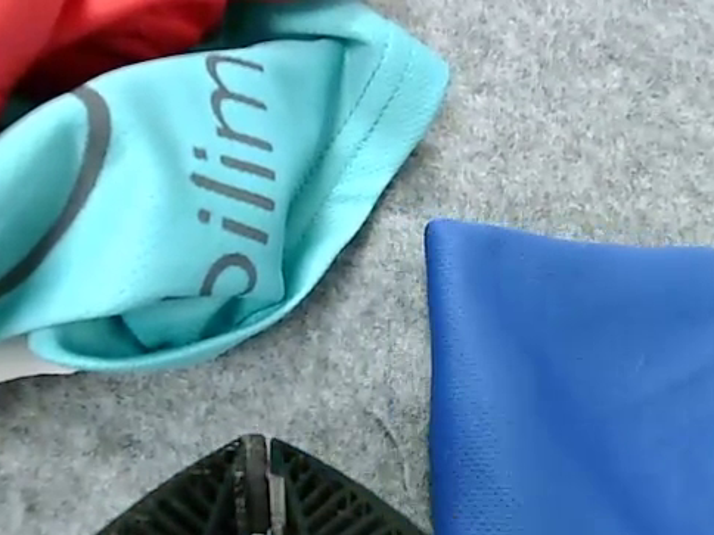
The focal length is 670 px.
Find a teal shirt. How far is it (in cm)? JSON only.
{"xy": [155, 214], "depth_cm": 11.6}
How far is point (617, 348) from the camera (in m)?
0.176
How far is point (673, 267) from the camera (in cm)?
18.0
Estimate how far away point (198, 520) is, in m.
0.106
